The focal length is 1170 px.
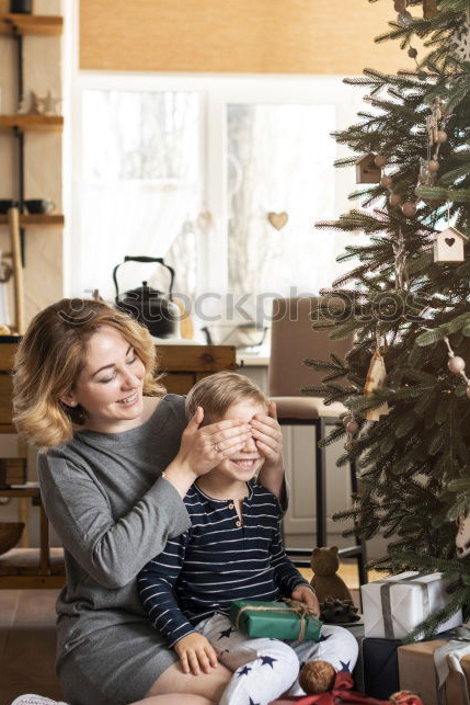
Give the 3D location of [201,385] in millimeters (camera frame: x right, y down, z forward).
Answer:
(-63, 61, 2186)

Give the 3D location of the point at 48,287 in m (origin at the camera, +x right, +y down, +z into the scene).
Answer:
(-0.78, -0.27, 4.88)

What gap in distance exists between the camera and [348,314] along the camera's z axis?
7.94ft

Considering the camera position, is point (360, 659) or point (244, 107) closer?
point (360, 659)

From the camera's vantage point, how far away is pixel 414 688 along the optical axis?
2.06 metres

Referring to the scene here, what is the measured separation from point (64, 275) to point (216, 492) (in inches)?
113

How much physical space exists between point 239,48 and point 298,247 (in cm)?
92

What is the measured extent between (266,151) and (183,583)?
3348 millimetres

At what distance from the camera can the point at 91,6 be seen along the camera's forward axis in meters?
5.07

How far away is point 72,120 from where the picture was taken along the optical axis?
5.12m

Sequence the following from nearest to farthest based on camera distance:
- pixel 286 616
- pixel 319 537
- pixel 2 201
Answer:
pixel 286 616 < pixel 319 537 < pixel 2 201

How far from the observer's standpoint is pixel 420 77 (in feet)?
7.61

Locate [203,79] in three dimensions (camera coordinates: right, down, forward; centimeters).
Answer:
(-14, -121, 517)

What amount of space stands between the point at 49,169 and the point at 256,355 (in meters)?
1.16

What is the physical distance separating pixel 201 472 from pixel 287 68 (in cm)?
344

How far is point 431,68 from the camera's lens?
233cm

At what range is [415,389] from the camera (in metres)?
2.11

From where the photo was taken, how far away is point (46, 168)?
484 cm

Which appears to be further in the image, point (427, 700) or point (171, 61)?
point (171, 61)

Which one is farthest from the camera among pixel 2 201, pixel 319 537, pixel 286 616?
pixel 2 201

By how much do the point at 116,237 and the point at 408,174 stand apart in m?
2.95

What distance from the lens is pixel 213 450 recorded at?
2.05 meters

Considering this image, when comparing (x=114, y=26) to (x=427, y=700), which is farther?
(x=114, y=26)
